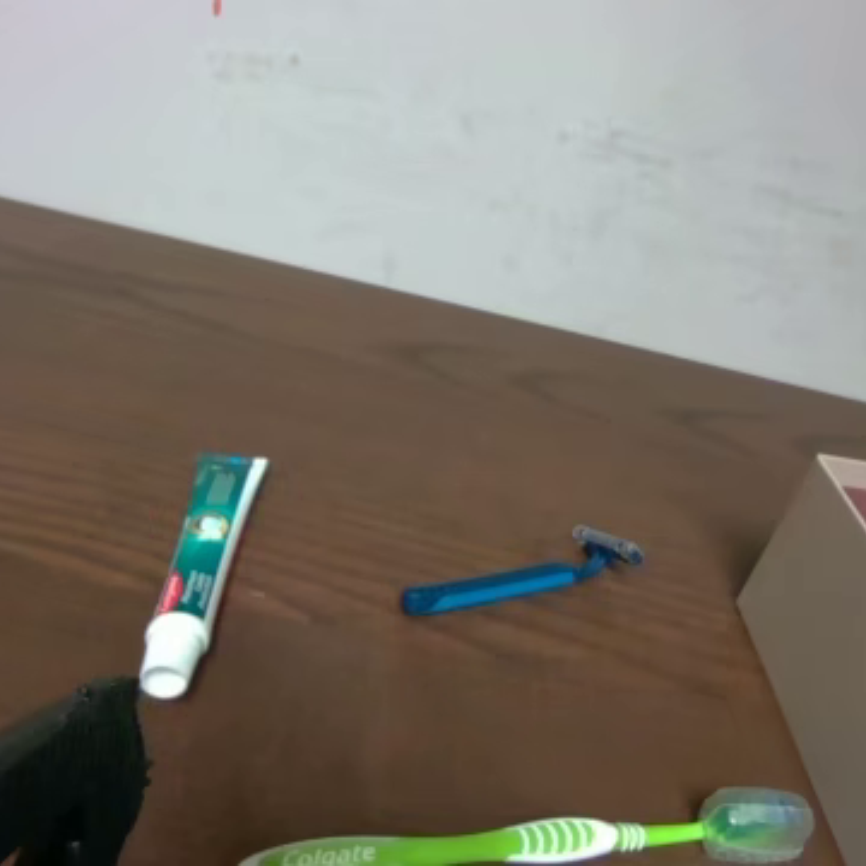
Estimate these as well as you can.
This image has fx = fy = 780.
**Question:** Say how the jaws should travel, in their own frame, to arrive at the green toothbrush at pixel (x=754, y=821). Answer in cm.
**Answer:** Shift 8.7 centimetres right, 16.4 centimetres down and 11.0 centimetres forward.

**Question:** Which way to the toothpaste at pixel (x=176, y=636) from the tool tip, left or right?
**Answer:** Left for the toothpaste at pixel (x=176, y=636).

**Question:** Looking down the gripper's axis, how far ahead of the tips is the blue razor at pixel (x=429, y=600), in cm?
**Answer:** The blue razor at pixel (x=429, y=600): 19.5 centimetres.

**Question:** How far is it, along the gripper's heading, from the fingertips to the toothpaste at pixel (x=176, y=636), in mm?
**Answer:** About 140 millimetres, forward only.

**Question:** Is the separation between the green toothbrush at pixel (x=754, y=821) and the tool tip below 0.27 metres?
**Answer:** Yep.

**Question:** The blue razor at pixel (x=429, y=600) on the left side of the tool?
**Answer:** Yep.

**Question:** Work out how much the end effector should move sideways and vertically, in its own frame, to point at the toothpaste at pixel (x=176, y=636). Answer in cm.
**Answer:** The sideways and vertical offset from the gripper's axis to the toothpaste at pixel (x=176, y=636) is 11.1 centimetres left and 10.8 centimetres down.

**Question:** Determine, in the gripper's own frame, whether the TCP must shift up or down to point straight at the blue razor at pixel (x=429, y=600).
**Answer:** To aim directly at the blue razor at pixel (x=429, y=600), the end effector must shift, in its own frame, down.

